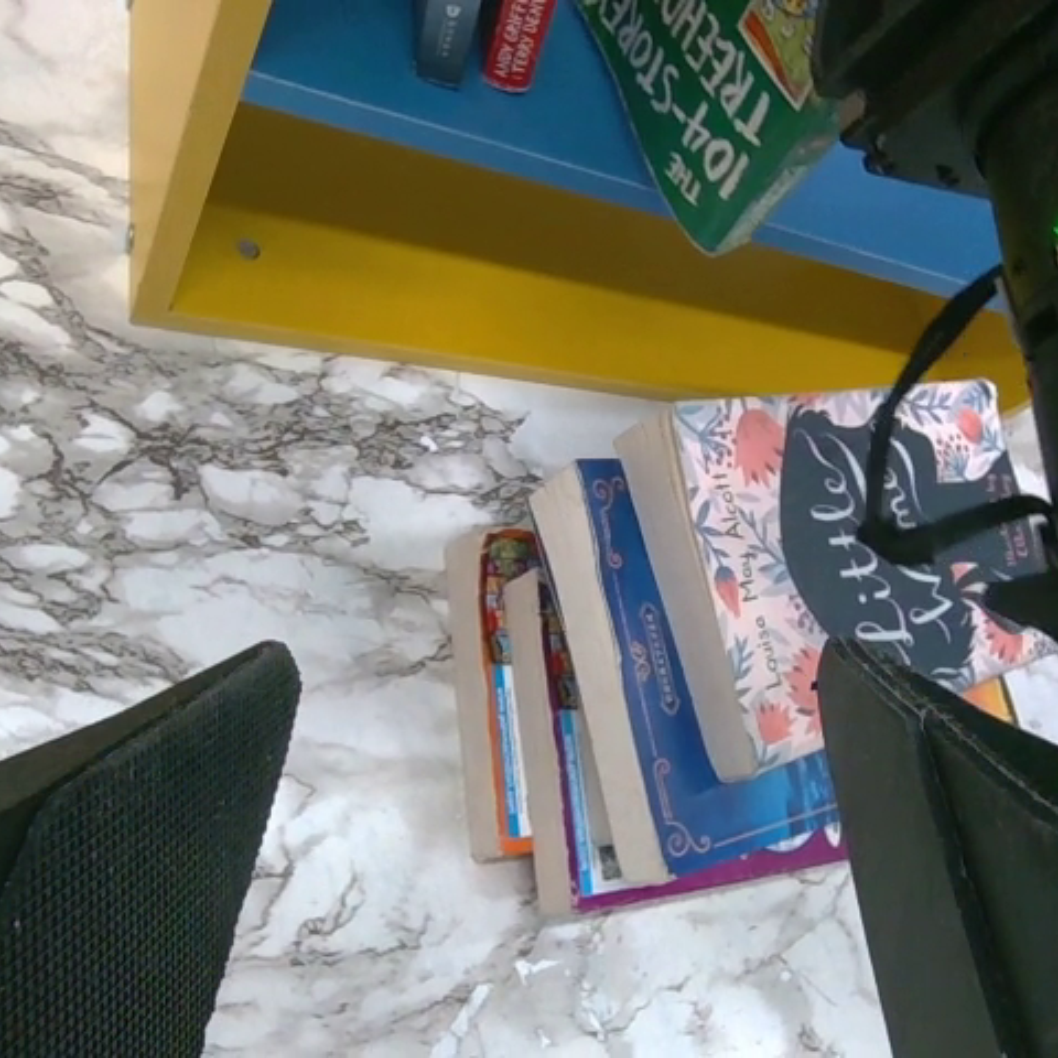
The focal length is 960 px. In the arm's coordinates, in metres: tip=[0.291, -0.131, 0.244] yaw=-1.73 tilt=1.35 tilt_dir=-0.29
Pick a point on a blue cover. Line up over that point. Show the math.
Blue cover: pixel (726, 821)
Going straight down, the gripper lands at: (226, 838)
Error right in the picture ≈ 0.145 m
Error up in the picture ≈ 0.005 m
Picture right, in the arm's axes = (cos(yaw), sin(yaw)) = (cos(-1.73), sin(-1.73)) = (-0.159, -0.987)
Picture up, in the arm's axes = (-sin(yaw), cos(yaw)) = (0.987, -0.159)
Move = error right × picture right + error up × picture up = 0.145 × (-0.159, -0.987) + 0.005 × (0.987, -0.159) = (-0.018, -0.144) m
Goal = tip + move = (0.291, -0.131) + (-0.018, -0.144) = (0.273, -0.275) m
Distance to move = √((-0.018)² + (-0.144)²) = 0.145 m
Lined up already (within 0.02 m)? 0.145 ≥ 0.02, so no
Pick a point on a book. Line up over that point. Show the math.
Book: pixel (746, 468)
Going straight down, the gripper lands at: (226, 838)
Error right in the picture ≈ 0.131 m
Error up in the picture ≈ 0.121 m
Picture right, in the arm's axes = (cos(yaw), sin(yaw)) = (cos(-1.73), sin(-1.73)) = (-0.159, -0.987)
Picture up, in the arm's axes = (-sin(yaw), cos(yaw)) = (0.987, -0.159)
Move = error right × picture right + error up × picture up = 0.131 × (-0.159, -0.987) + 0.121 × (0.987, -0.159) = (0.099, -0.149) m
Goal = tip + move = (0.291, -0.131) + (0.099, -0.149) = (0.390, -0.280) m
Distance to move = √(0.099² + (-0.149)²) = 0.179 m
Lined up already (within 0.02 m)? 0.179 ≥ 0.02, so no
